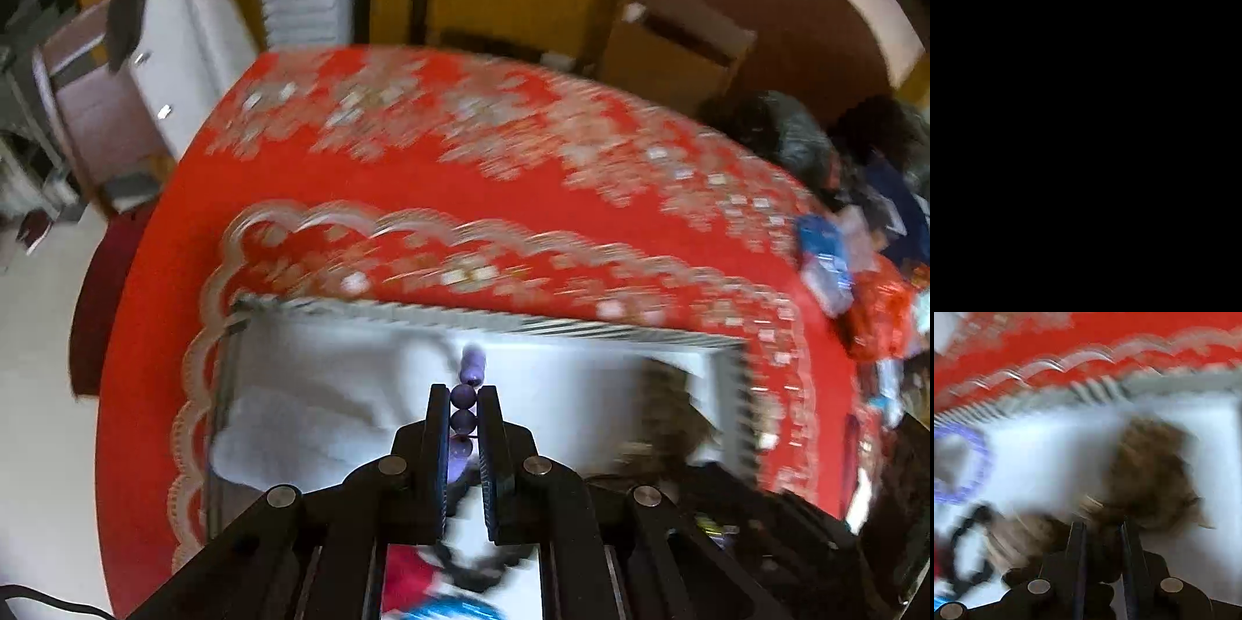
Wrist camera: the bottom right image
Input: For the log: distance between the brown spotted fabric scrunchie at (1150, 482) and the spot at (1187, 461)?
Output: 0.030 metres.
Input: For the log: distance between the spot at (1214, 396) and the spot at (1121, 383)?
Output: 0.055 metres.
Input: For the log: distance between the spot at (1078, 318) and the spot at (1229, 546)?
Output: 0.260 metres.
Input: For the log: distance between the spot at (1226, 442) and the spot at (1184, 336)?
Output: 0.105 metres.
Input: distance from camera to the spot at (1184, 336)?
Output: 0.203 metres.
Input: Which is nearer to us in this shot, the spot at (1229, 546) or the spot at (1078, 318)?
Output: The spot at (1229, 546).
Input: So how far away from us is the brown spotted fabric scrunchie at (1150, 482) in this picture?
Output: 0.143 metres.
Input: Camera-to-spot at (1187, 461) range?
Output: 0.156 metres.
